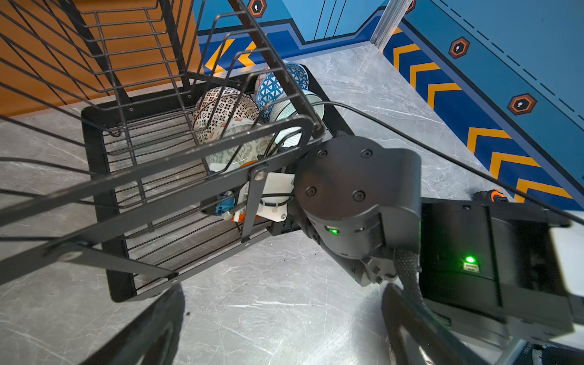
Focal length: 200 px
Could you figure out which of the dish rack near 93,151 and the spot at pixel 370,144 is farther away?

the dish rack near 93,151

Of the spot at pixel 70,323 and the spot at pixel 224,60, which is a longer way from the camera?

the spot at pixel 224,60

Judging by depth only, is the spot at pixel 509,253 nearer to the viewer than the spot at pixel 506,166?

yep

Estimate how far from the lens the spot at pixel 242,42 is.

0.486 metres

